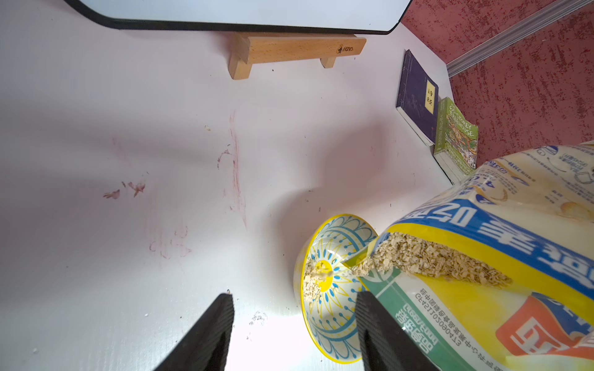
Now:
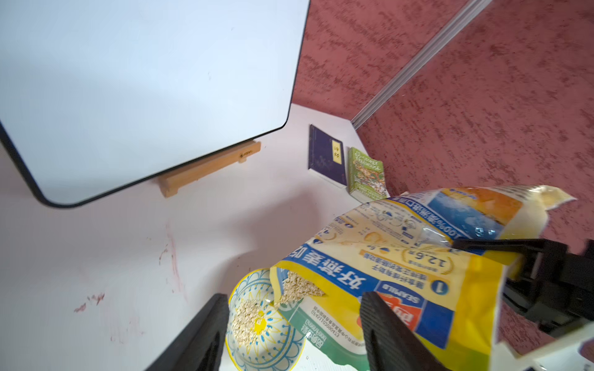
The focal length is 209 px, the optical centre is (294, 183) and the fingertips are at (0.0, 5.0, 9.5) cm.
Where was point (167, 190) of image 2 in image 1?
[241, 60]
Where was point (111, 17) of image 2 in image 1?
out of view
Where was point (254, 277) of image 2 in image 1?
[337, 223]
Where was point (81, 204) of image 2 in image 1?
[124, 25]
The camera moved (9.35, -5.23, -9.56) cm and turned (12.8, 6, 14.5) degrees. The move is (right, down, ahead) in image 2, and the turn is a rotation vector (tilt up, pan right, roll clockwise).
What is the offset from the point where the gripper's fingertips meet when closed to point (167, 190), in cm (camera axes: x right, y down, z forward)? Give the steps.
Match in image 1: (241, 60)
Lens distortion: small, but non-square pixels can throw off triangulation
Depth ≈ 29.3 cm
Right of the camera = (x - centre x) × depth / focal length = (167 - 294) × 29.3 / 209 = -17.8 cm
Down from the camera = (y - centre y) × depth / focal length = (190 - 183) × 29.3 / 209 = 1.0 cm
From the fingertips = (right, down, depth) - fingertips = (-17.8, 1.0, 29.3) - (0.0, 5.0, 9.5) = (-17.8, -4.0, 19.8) cm
Would the fingertips close on that exact spot? no
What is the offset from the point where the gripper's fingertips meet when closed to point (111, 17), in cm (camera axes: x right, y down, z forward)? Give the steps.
Match in image 1: out of view, so can't triangulate
Depth ≈ 18.1 cm
Right of the camera ≈ -15.9 cm
Down from the camera ≈ -13.6 cm
From the fingertips = (right, down, depth) - fingertips = (-15.9, -13.6, 18.1) - (0.0, 5.0, 9.5) = (-15.9, -18.6, 8.6) cm
Would the fingertips close on that exact spot? no
